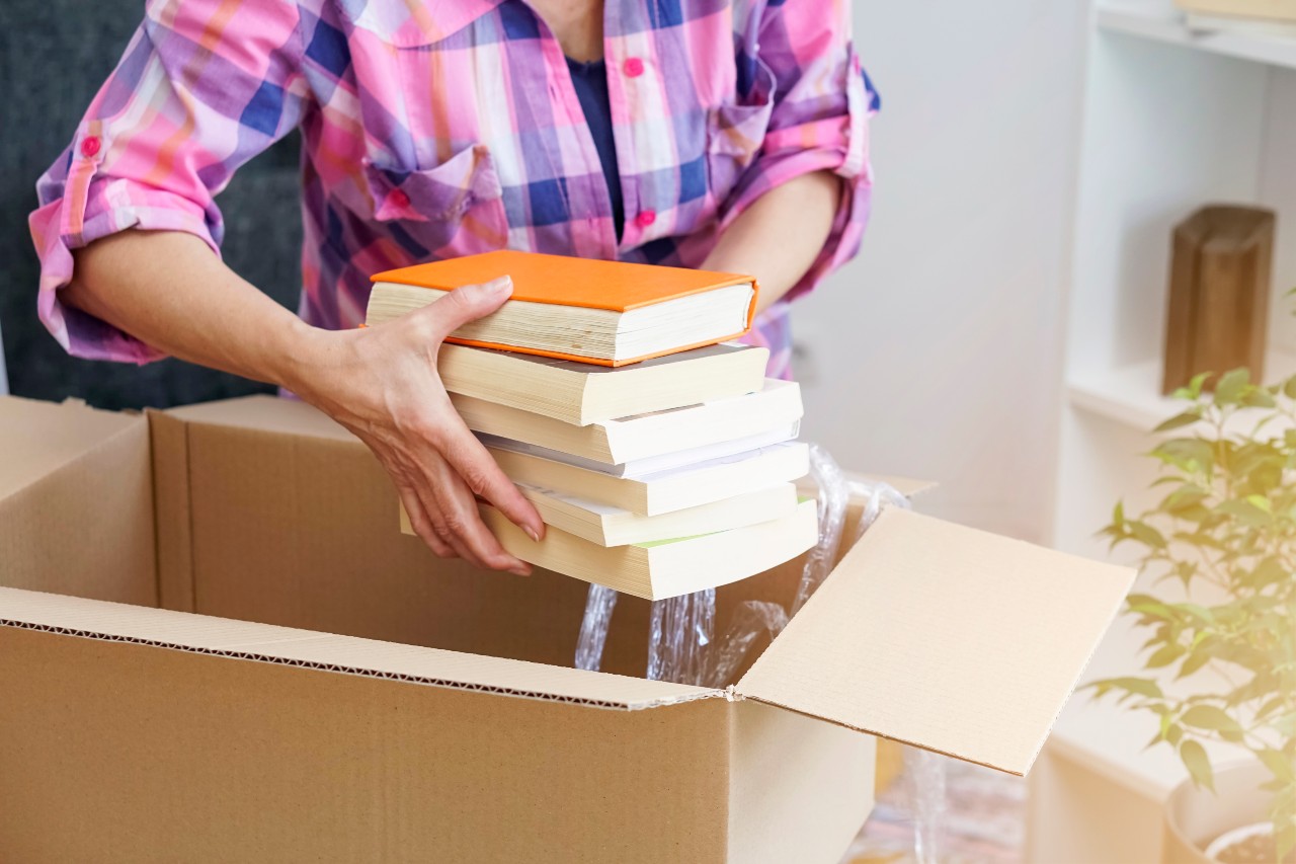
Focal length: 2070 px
Looking at the picture, what's the actual width of the wooden object on shelf @ (1218, 294)?
(A) 9.4 centimetres
(B) 4.9 centimetres
(C) 2.6 centimetres
Answer: (A)
what length is the orange hardcover book @ (581, 305)
(A) 9.5 centimetres
(B) 21.2 centimetres
(C) 31.7 centimetres
(D) 14.2 centimetres
Answer: (B)
How far would I have to move to get from the white book @ (643, 425) to the orange hardcover book @ (581, 305) in a straight line?
(A) 7.4 centimetres
(B) 10.8 centimetres
(C) 15.8 centimetres
(D) 23.0 centimetres
Answer: (A)
Whats the length of the wooden object on shelf @ (1218, 294)
(A) 17.0 centimetres
(B) 10.9 centimetres
Answer: (A)
Which of the two, the wooden object on shelf @ (1218, 294) or the orange hardcover book @ (581, 305), is further from the camera?
(A) the orange hardcover book
(B) the wooden object on shelf
Answer: (B)
Give me the depth of the white book @ (643, 425).
(A) 158.6 centimetres
(B) 112.6 centimetres
Answer: (B)
